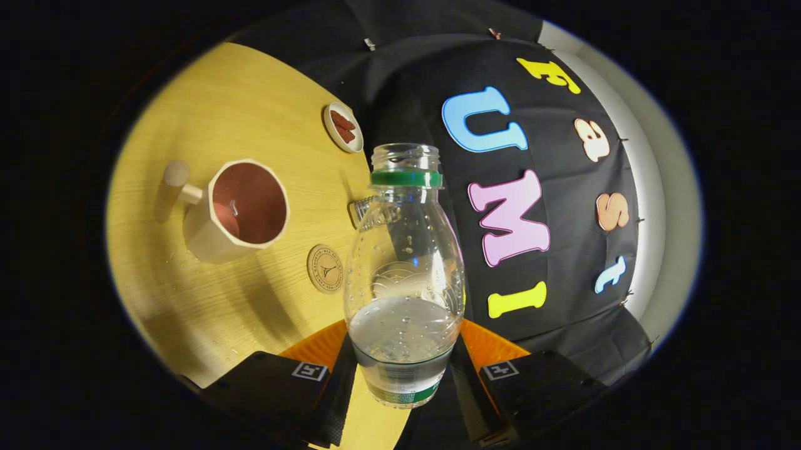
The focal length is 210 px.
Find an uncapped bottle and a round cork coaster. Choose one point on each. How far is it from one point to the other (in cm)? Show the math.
Uncapped bottle: pixel (405, 269), depth ≈ 8.5 cm
Round cork coaster: pixel (324, 269), depth ≈ 31.7 cm
Offset in the image plane ≈ 14.4 cm
Depth offset = 31.7 - 8.5 = 23.2 cm
Total distance = √(offset in the image plane² + depth offset²) = √(14.4² + 23.2²) = 27.3 cm
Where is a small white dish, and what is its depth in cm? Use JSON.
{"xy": [343, 126], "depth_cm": 55.4}
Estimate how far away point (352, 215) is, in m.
0.47
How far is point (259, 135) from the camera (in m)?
0.26
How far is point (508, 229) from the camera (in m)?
0.67
